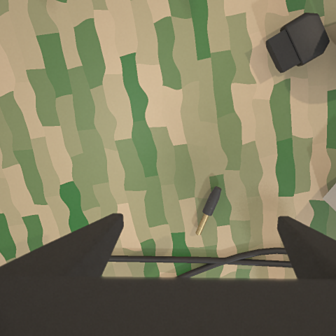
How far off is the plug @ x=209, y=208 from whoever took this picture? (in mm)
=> 196
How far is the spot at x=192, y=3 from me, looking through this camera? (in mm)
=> 171
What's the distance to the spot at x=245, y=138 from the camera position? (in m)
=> 0.187
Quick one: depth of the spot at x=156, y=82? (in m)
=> 0.186
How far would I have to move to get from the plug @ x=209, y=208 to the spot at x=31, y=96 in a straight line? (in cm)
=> 13.8
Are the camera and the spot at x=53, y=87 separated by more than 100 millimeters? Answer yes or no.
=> yes
